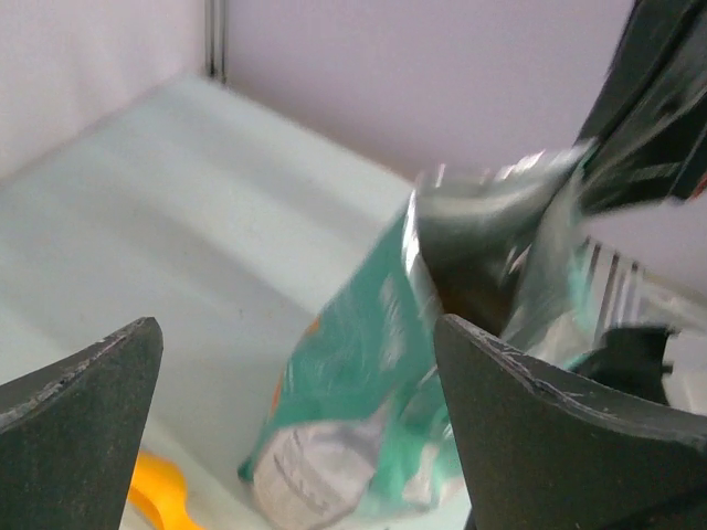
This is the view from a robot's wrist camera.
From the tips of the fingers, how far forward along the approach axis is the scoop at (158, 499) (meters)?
0.025 meters
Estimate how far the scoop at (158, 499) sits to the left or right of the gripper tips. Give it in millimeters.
left by 120 millimeters
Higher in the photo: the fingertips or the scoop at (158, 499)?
the fingertips
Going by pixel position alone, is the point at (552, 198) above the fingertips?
yes
